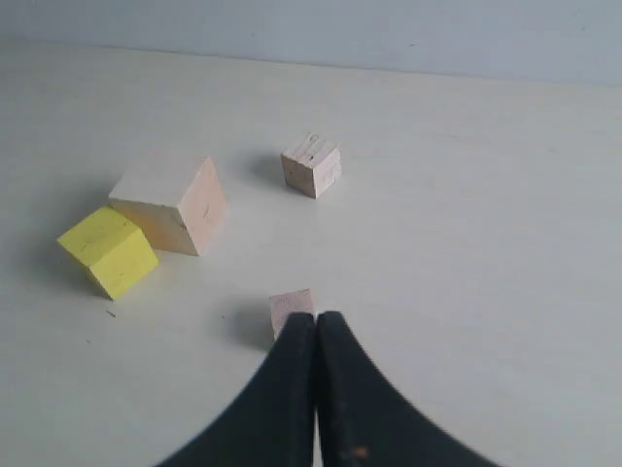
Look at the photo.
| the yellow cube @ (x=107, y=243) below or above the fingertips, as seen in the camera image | above |
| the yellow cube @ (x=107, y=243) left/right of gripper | left |
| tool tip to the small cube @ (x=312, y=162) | 0.422m |
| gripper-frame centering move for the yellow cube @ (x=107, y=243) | left by 0.193m, down by 0.115m |
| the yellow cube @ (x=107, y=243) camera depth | 0.466m |
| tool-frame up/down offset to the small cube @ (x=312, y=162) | down by 0.058m |
